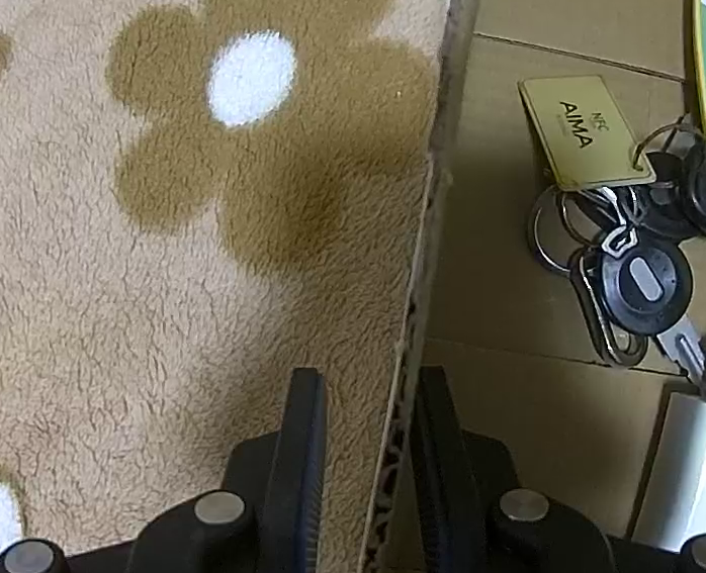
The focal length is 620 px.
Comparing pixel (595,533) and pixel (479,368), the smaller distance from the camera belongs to pixel (595,533).
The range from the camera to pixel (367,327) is 0.179 m.
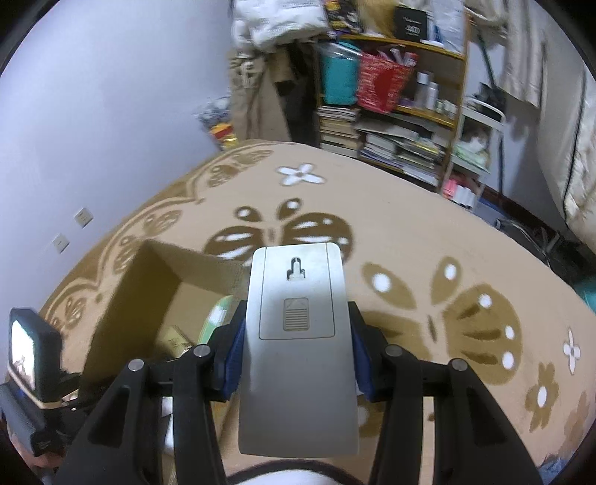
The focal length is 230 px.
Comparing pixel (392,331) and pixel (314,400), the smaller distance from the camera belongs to pixel (314,400).
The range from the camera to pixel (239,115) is 1.042 m.
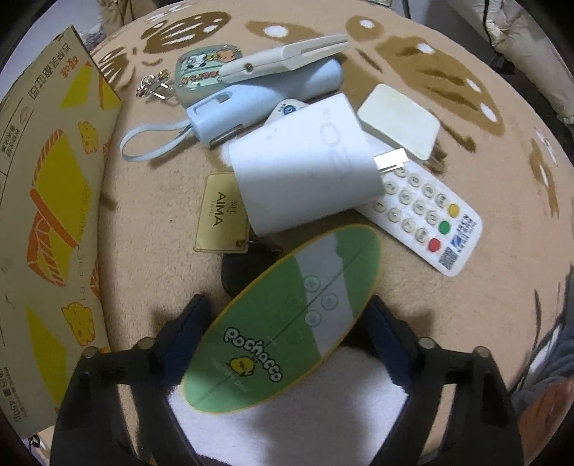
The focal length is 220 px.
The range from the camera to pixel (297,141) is 0.088 m.
